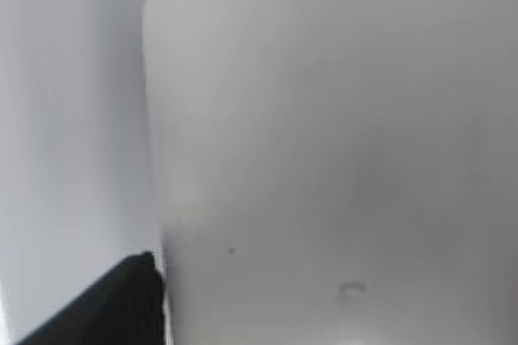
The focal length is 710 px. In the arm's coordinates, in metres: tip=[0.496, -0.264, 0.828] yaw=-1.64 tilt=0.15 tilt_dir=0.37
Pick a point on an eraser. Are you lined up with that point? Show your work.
Eraser: at (346, 205)
Where the gripper would land: (355, 293)
Gap right in the picture: about -0.002 m
Gap up in the picture: about 0.016 m
Picture right, in the arm's axes = (cos(yaw), sin(yaw)) = (cos(-1.64), sin(-1.64)) = (-0.069, -0.998)
Picture up, in the arm's axes = (-sin(yaw), cos(yaw)) = (0.998, -0.069)
Move = gap right * picture right + gap up * picture up = -0.002 * (-0.069, -0.998) + 0.016 * (0.998, -0.069) = (0.016, 0.001) m
Target = tip + move = (0.496, -0.264) + (0.016, 0.001) = (0.512, -0.263) m
Length of the move = sqrt(0.016^2 + 0.001^2) = 0.016 m
Lined up (within 0.02 m)? 0.016 < 0.02, so yes
